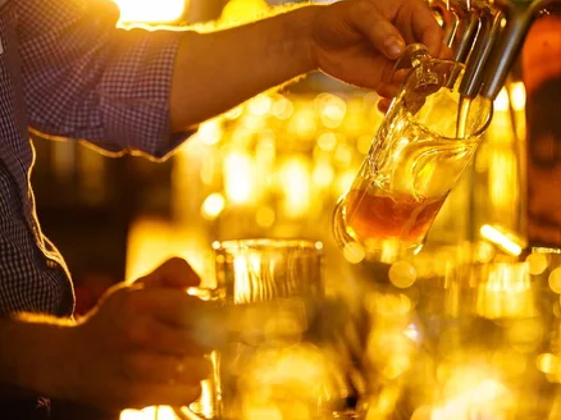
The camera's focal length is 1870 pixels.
[request] Along the viewing direction, how far away is the glass beer mug at pixel (413, 160)? Round it.
[reply] 1.5 meters
[request] How far off is the spot at (41, 60) from whoever took this picture? Round it.
[reply] 2.0 meters
[request] Distance from camera: which is greater, the spot at (411, 113) or the spot at (50, 295)?
[reply] The spot at (50, 295)
[request] What depth does the camera see the spot at (63, 117) at? Round it.
[reply] 2.0 meters
